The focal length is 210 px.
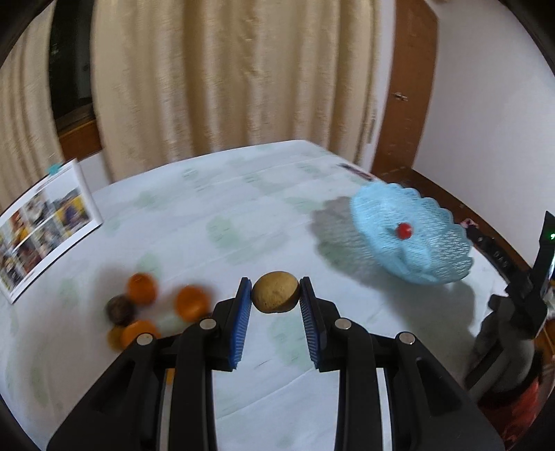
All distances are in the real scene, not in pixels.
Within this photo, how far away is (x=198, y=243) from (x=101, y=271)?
0.165 m

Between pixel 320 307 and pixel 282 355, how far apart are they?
0.132m

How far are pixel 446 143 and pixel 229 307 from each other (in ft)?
8.660

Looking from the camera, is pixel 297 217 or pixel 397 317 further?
pixel 297 217

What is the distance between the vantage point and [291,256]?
282mm

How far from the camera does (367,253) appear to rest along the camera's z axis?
28.8 cm

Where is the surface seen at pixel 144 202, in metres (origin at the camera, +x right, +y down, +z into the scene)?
(-0.261, -0.053, 0.365)

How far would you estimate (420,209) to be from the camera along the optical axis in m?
0.325

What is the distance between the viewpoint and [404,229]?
0.984 feet

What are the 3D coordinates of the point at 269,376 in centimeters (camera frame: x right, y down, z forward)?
(-0.6, 14.0, 16.6)

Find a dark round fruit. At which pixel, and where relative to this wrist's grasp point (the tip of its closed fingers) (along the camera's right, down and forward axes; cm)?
(120, 309), offset (-17.4, 5.6, 4.9)

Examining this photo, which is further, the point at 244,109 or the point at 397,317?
the point at 244,109

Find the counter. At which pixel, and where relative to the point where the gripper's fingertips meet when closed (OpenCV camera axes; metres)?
[215,215], offset (-0.098, -0.056, 0.210)

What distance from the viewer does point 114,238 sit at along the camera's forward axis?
28.8 centimetres

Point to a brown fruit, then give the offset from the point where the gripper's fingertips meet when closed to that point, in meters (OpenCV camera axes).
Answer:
(275, 292), offset (0.000, -0.001, -0.020)

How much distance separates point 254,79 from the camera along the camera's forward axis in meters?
0.568

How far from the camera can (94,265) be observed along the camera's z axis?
0.241 m

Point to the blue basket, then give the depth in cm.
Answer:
(430, 257), 28.0 cm

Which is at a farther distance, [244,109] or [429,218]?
[244,109]

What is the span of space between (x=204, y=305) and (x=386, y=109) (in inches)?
65.94

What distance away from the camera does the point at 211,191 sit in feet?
1.299

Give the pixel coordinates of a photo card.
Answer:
(45,222)
